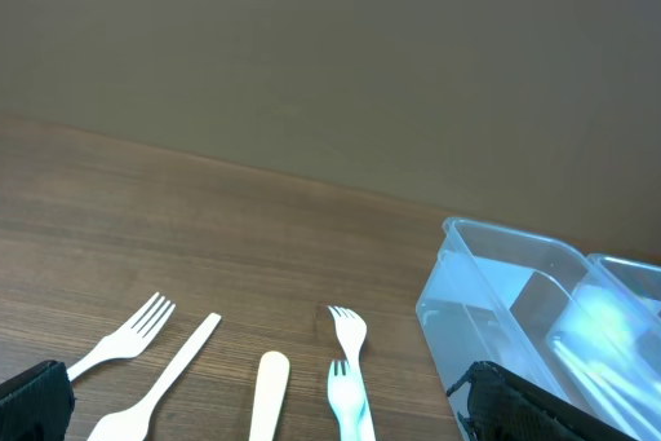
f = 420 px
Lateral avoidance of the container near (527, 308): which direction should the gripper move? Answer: left
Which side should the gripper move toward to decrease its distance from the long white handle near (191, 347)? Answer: left
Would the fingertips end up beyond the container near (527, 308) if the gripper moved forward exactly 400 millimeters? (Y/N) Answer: Y
